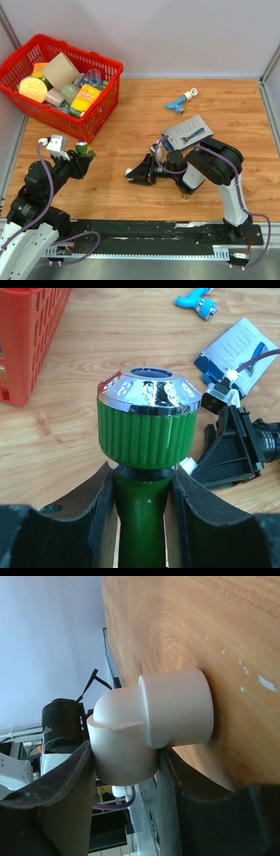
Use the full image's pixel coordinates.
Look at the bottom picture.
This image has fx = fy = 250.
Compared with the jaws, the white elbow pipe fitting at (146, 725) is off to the right.
